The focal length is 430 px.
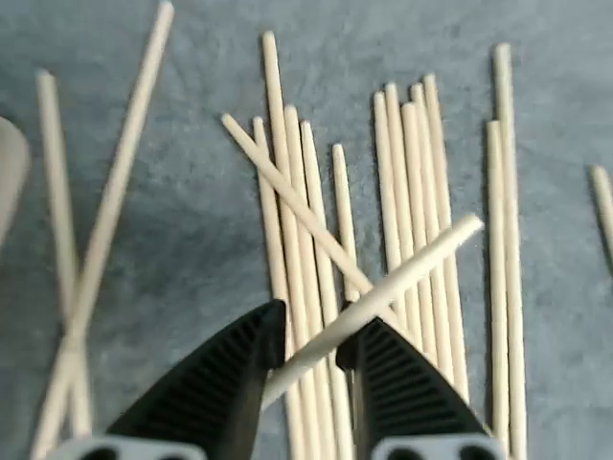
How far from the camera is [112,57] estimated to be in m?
0.182

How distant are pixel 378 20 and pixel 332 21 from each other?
0.021m

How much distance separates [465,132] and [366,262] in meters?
0.074

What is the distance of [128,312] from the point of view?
0.162 meters

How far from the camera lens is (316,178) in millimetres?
180

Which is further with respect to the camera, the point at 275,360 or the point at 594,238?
the point at 594,238

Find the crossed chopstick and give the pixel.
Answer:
(421,260)

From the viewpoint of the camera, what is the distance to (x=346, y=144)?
0.608 ft

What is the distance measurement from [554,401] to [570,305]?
0.040 m

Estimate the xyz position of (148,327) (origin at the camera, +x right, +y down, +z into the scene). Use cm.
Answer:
(-6.3, 3.6, 16.2)

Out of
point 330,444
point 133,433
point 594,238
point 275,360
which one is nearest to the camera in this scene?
point 133,433

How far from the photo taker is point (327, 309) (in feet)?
0.557

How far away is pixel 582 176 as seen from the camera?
194 millimetres

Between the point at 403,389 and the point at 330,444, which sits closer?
the point at 403,389

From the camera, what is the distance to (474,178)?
188 millimetres

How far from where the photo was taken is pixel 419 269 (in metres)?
0.126

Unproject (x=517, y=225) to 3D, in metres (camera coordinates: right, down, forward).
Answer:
(0.084, -0.002, 0.183)
